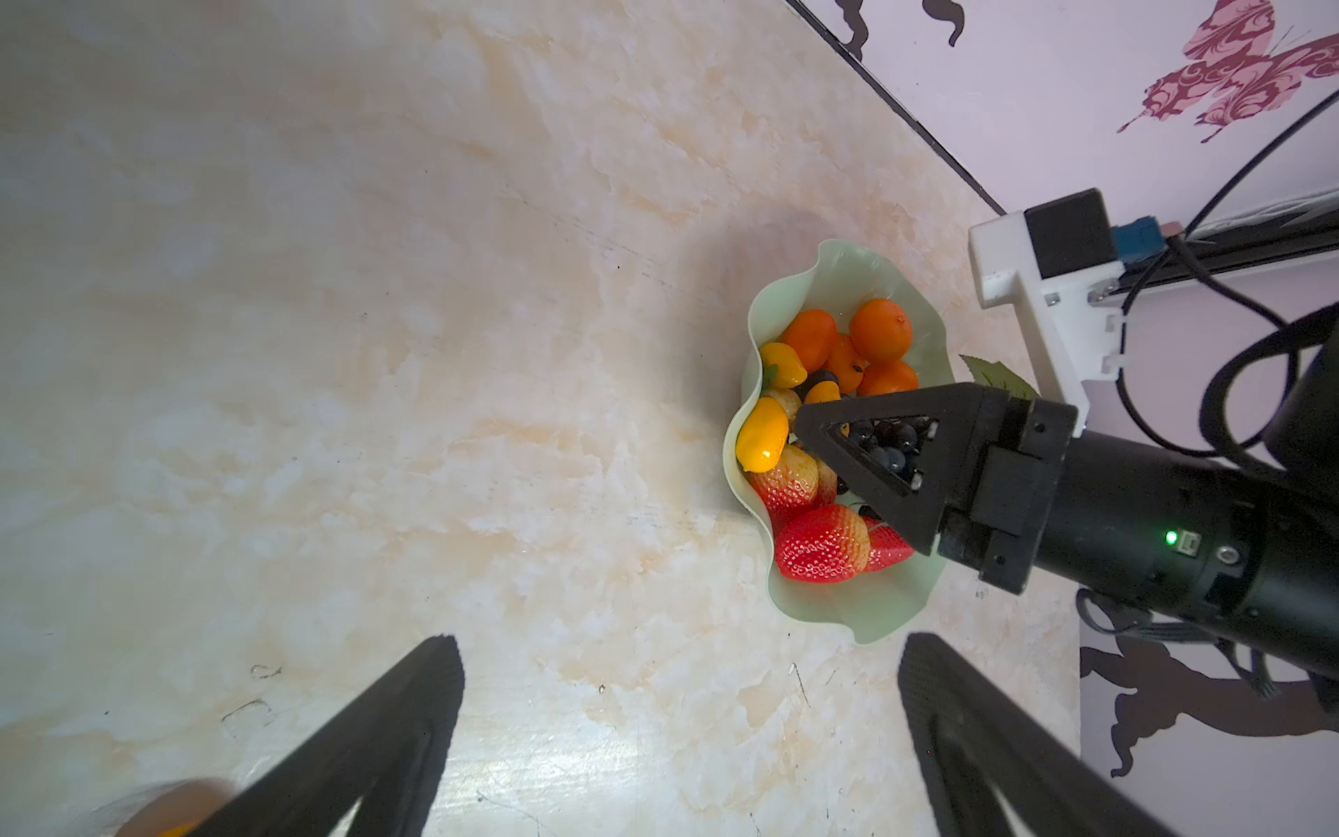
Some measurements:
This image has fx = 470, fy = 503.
the fruit bowl z distance from camera (metres) = 0.29
true width of the orange @ (881,323) (metres) = 0.04
the fruit bowl @ (872,602) distance from the orange @ (881,323) (metres) = 0.17
